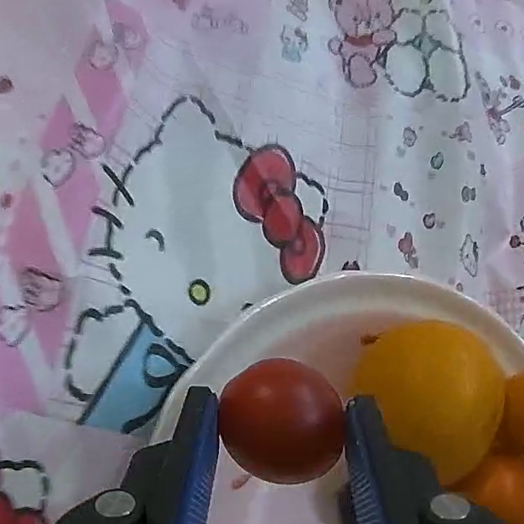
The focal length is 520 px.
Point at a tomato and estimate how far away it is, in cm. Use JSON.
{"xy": [282, 422], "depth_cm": 11.4}
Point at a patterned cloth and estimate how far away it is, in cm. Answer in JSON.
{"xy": [165, 38], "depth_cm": 20.6}
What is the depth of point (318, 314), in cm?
18.8
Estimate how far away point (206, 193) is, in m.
0.200
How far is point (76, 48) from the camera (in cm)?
18.2
